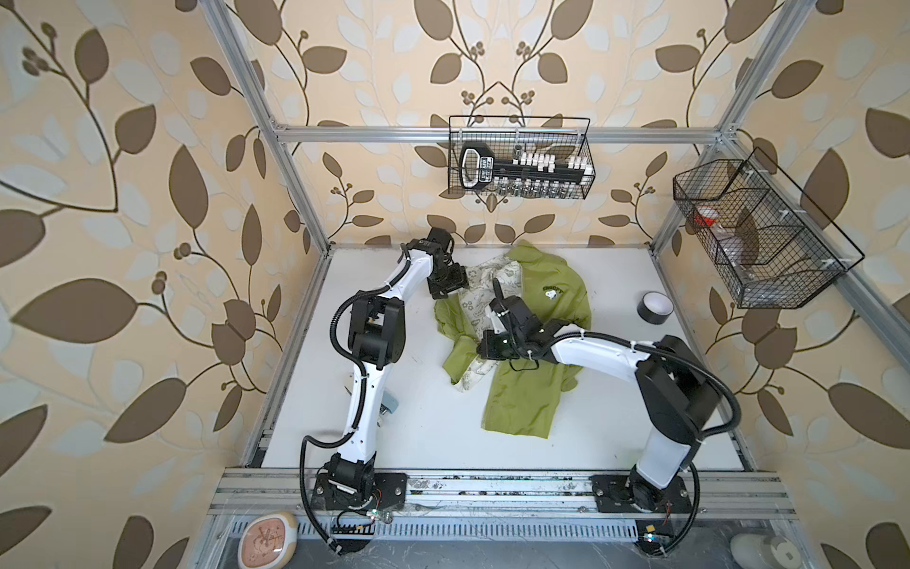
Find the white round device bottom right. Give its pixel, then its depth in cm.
(754, 551), 63.8 cm
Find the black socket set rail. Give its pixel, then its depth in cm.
(521, 174), 85.8 cm
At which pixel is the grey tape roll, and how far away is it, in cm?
(655, 307), 107.7 cm
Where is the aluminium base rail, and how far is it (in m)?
(242, 491), 0.770 m
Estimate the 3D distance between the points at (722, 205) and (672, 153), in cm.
20.7
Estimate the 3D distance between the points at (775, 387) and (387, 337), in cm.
87.0
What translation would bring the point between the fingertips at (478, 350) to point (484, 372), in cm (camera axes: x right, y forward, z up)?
1.6, 2.4, -6.4
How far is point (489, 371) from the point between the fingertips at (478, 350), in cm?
7.7
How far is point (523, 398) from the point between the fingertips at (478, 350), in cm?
16.1
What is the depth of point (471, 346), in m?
0.898
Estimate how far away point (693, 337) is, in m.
1.063
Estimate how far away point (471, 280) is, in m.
1.119
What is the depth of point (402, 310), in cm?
64.7
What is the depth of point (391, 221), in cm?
118.9
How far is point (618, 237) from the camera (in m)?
1.239
